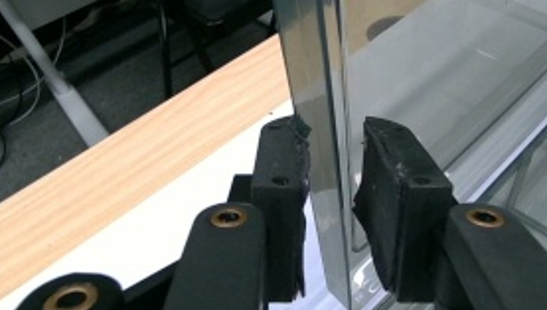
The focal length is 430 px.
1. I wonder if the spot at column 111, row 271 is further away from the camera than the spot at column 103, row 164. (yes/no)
No.
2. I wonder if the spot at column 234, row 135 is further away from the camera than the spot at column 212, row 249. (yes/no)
Yes.
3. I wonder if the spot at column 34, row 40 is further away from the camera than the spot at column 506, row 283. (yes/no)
Yes.
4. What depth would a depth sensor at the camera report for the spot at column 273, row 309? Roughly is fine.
The spot at column 273, row 309 sits about 0.19 m away.
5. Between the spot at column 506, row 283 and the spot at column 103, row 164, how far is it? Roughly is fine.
approx 0.30 m
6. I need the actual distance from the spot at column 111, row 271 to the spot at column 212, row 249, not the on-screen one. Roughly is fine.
Around 0.18 m, point to point.
